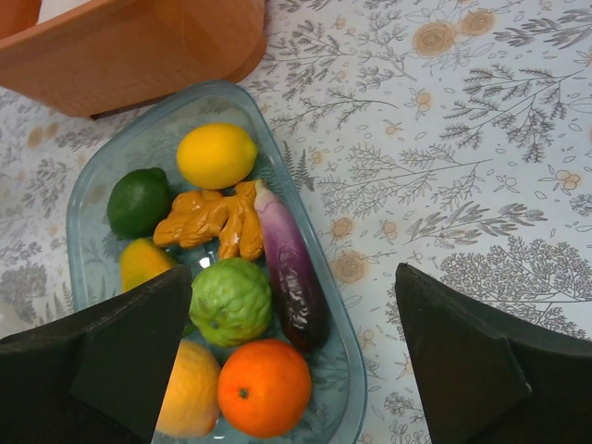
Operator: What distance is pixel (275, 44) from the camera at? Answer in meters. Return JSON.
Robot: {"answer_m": 0.435}
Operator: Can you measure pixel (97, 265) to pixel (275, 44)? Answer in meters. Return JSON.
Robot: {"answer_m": 0.355}
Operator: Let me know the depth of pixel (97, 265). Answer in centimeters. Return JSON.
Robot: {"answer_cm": 46.5}
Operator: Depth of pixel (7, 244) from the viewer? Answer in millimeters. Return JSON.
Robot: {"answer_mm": 550}
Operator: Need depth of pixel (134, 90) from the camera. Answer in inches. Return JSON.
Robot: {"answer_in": 17.6}
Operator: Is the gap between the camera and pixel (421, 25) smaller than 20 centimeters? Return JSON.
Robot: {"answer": false}
